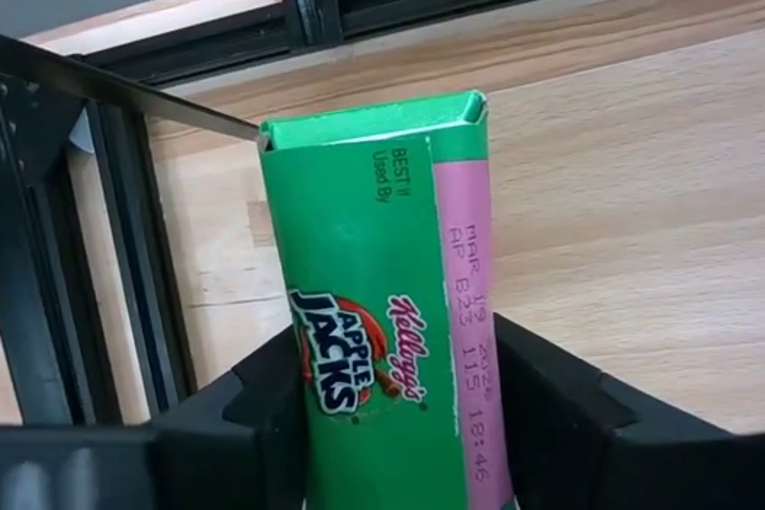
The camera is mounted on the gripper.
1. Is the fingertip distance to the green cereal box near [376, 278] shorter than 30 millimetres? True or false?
False.
